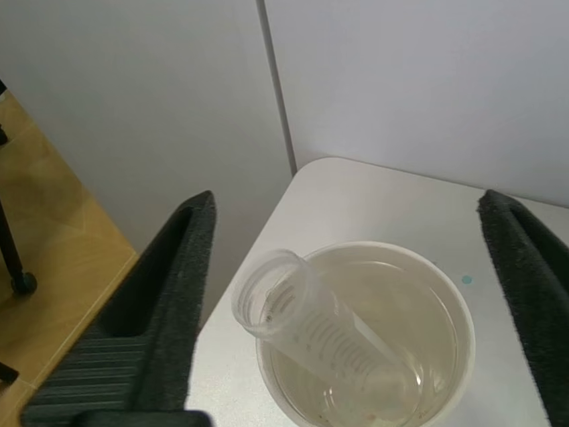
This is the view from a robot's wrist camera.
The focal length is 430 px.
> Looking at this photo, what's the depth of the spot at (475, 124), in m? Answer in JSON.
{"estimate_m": 0.283}
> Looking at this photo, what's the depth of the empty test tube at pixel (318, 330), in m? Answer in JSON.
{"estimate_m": 0.180}
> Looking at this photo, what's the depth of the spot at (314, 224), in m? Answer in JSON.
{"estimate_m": 0.332}
